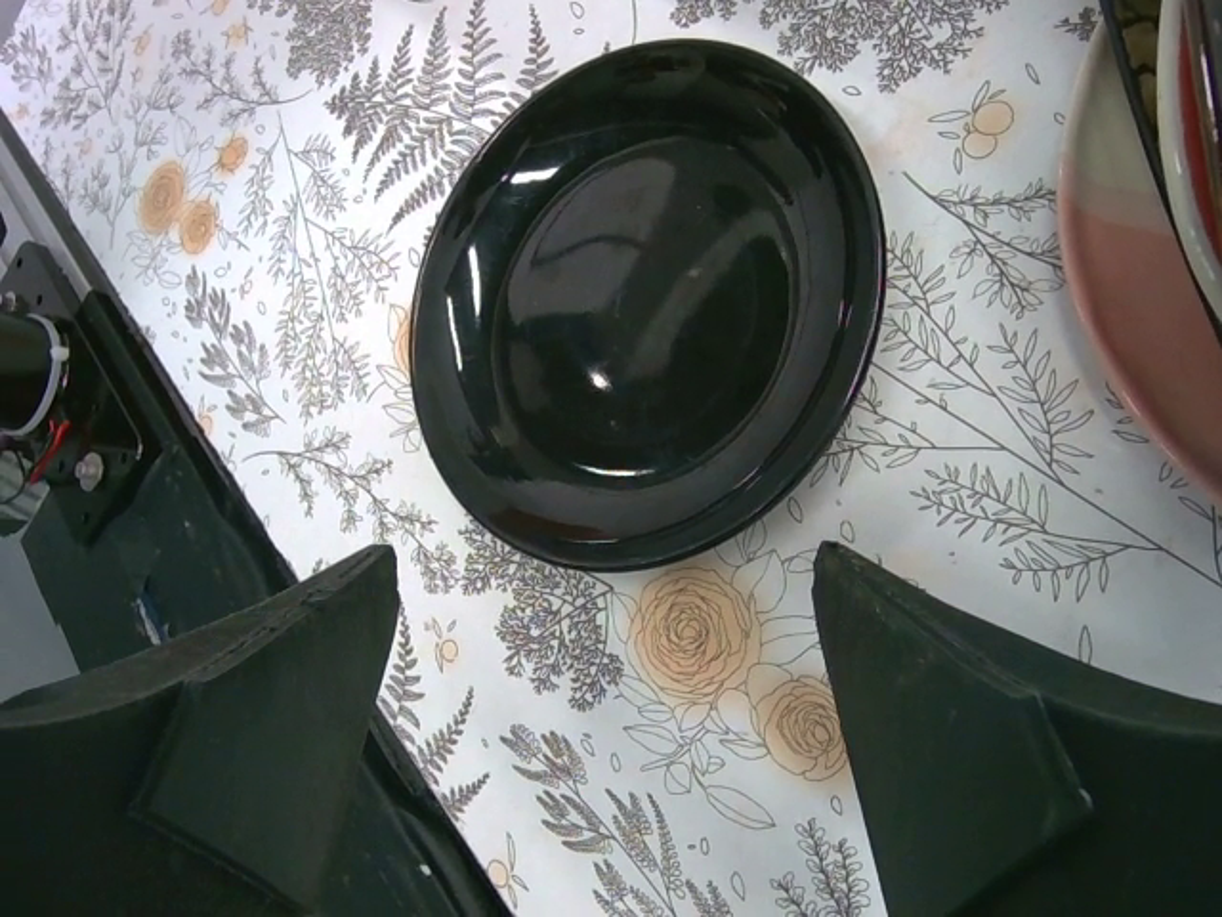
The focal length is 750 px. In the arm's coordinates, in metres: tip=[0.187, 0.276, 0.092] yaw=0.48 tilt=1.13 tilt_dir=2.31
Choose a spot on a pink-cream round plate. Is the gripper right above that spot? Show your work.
Pink-cream round plate: pixel (1131, 281)
Going straight down, the gripper lands at: (735, 579)
Gap right in the picture ≈ 0.101 m
Gap up in the picture ≈ 0.065 m
Picture right, in the arm's axes = (cos(yaw), sin(yaw)) = (cos(0.48), sin(0.48)) = (0.887, 0.462)
Picture up, in the arm's axes = (-sin(yaw), cos(yaw)) = (-0.462, 0.887)
Move = gap right * picture right + gap up * picture up = 0.101 * (0.887, 0.462) + 0.065 * (-0.462, 0.887) = (0.060, 0.104) m
Target = tip + move = (0.187, 0.276) + (0.060, 0.104) = (0.247, 0.380) m
Distance to move = sqrt(0.060^2 + 0.104^2) = 0.120 m
Lined up (within 0.02 m)? 0.120 >= 0.02, so no
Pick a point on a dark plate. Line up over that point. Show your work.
Dark plate: pixel (652, 285)
Going straight down, the gripper lands at: (735, 579)
Gap right in the picture ≈ -0.012 m
Gap up in the picture ≈ 0.081 m
Picture right, in the arm's axes = (cos(yaw), sin(yaw)) = (cos(0.48), sin(0.48)) = (0.887, 0.462)
Picture up, in the arm's axes = (-sin(yaw), cos(yaw)) = (-0.462, 0.887)
Move = gap right * picture right + gap up * picture up = -0.012 * (0.887, 0.462) + 0.081 * (-0.462, 0.887) = (-0.048, 0.066) m
Target = tip + move = (0.187, 0.276) + (-0.048, 0.066) = (0.139, 0.342) m
Distance to move = sqrt((-0.048)^2 + 0.066^2) = 0.082 m
Lined up before moving (within 0.02 m)? 0.082 >= 0.02, so no
